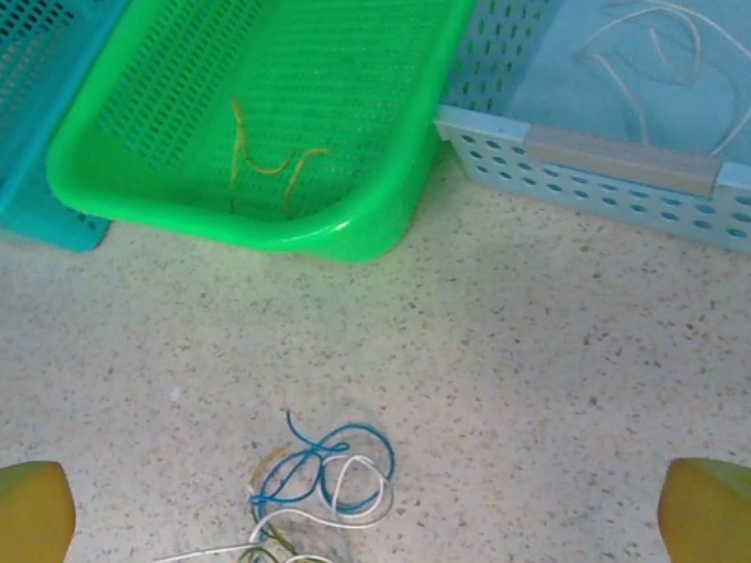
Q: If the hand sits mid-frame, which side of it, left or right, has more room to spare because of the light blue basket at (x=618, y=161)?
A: left
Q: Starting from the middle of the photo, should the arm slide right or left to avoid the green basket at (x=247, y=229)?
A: right
